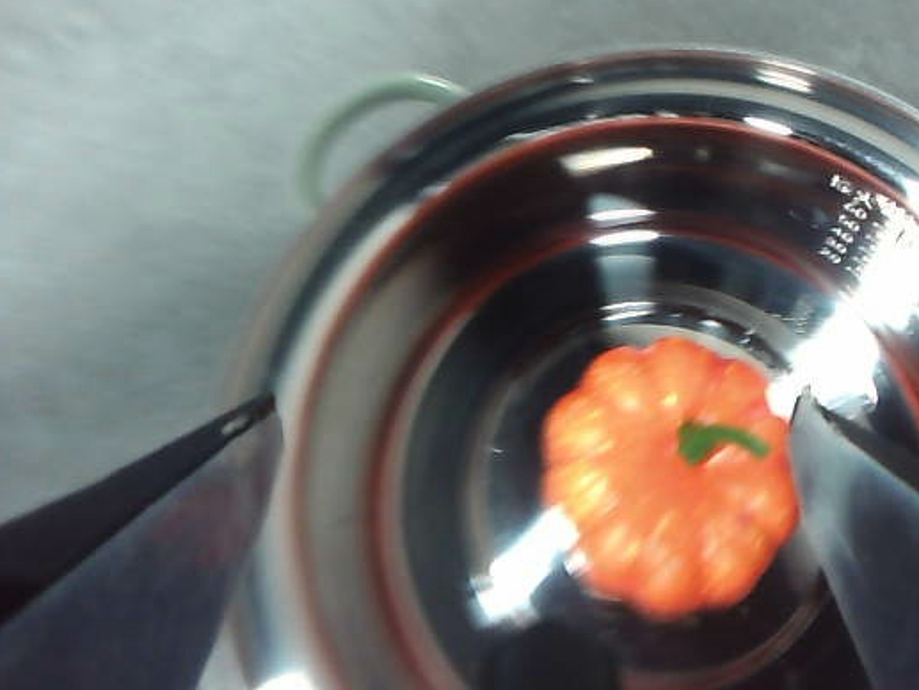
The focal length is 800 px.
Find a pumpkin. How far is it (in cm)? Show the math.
Position in the image: (669, 473)
Edges: (640, 349), (696, 610)
Size in pixels = √((696 - 640)² + (610 - 349)²) = 267 px
True size ≈ 7.5 cm
Distance from the camera = focal length × true size / size in pixels = 800 × 7.5 / 267 = 22.5 cm
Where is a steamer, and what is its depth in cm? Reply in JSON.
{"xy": [400, 283], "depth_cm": 25.5}
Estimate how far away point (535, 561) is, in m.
0.292
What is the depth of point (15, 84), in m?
0.445
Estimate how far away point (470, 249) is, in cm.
26.6
